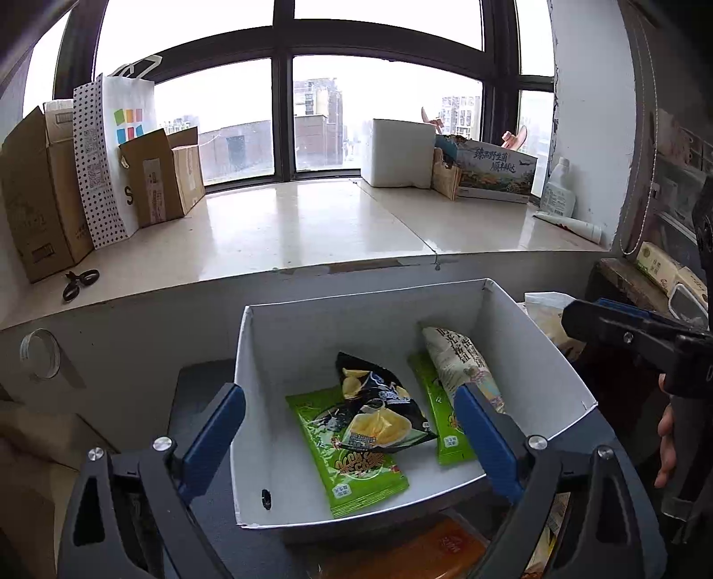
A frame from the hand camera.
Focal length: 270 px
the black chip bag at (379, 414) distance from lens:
23.8 cm
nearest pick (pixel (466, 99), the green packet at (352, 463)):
The green packet at (352, 463)
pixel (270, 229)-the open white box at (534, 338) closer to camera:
The open white box at (534, 338)
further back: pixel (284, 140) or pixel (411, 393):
Pixel (284, 140)
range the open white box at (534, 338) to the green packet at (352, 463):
22.3 cm
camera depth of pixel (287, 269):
30.4 cm
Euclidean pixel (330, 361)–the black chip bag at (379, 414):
10.3 cm
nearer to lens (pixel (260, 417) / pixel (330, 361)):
Pixel (260, 417)
